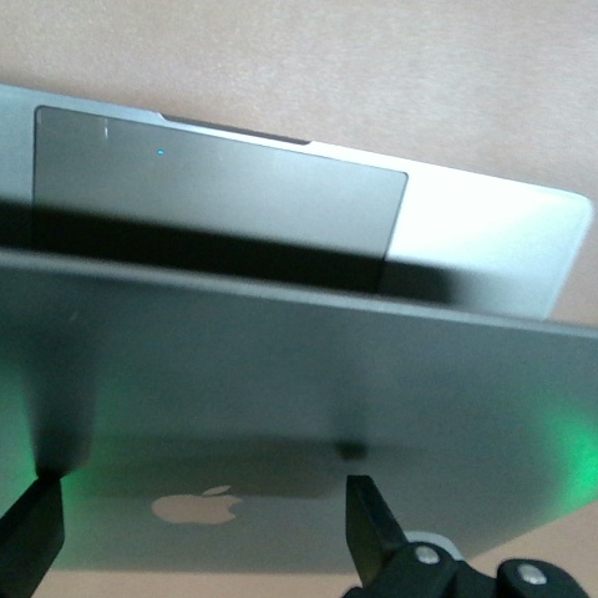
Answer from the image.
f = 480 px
How much should the end effector move right or left, up or down, and forward or back to get to the laptop at 209,405?
A. right: 0 cm, up: 4 cm, back: 4 cm B. right: 0 cm, down: 4 cm, back: 4 cm

A

